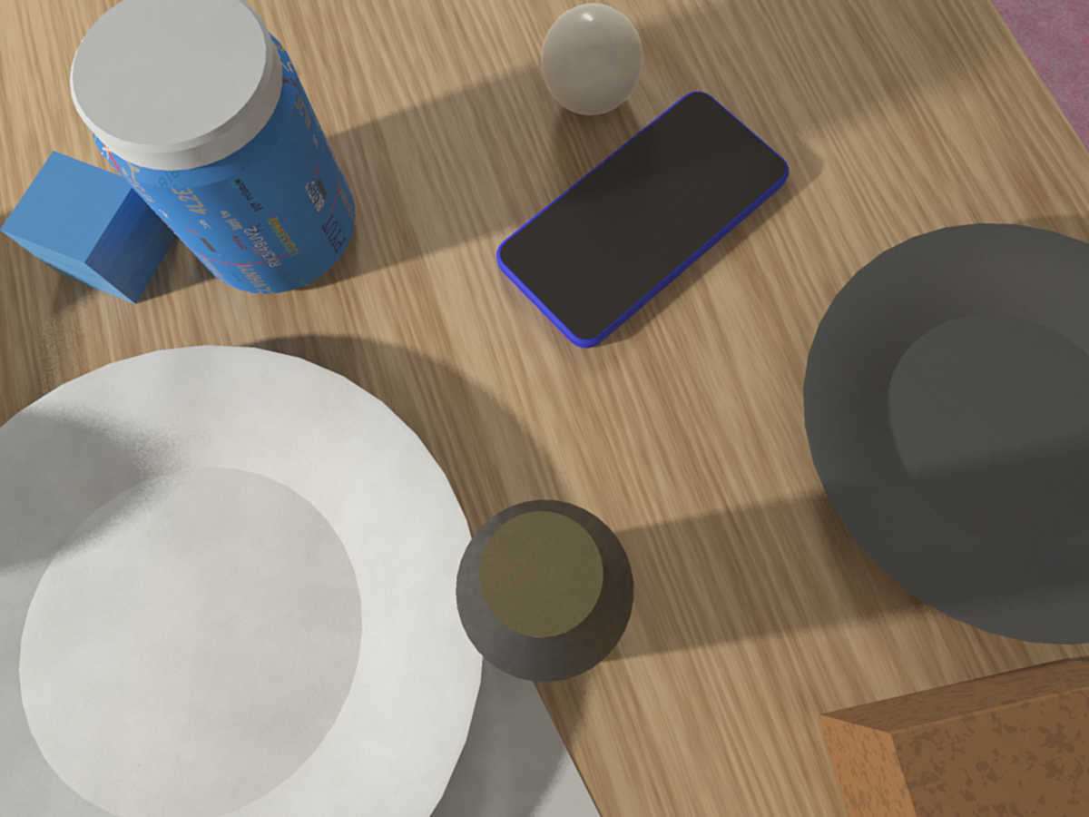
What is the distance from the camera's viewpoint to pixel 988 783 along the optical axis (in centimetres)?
26.5

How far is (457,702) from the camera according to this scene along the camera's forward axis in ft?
1.08

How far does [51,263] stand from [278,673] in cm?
23.2

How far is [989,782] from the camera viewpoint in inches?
10.44

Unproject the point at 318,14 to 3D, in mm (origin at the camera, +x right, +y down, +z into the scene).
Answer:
(-130, -227, 455)

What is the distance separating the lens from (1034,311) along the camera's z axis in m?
0.39

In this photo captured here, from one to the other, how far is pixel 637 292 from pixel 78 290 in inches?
11.29

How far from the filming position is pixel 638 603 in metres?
0.36

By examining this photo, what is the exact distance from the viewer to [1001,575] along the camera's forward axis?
34.8 cm

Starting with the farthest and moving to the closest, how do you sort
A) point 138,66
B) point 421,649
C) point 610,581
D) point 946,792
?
point 421,649
point 138,66
point 946,792
point 610,581

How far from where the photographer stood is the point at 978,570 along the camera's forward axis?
349 mm

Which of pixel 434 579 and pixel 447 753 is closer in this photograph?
pixel 447 753

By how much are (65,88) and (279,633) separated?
33.0cm

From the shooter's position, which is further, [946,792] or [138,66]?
[138,66]

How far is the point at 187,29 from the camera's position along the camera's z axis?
11.93 inches

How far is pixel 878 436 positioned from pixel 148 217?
0.37 m

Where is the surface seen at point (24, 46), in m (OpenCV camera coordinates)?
(-0.298, -0.207, 0.452)

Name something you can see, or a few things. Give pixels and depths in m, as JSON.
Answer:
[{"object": "ball", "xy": [592, 59], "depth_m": 0.386}, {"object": "phone", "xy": [641, 218], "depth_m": 0.404}]
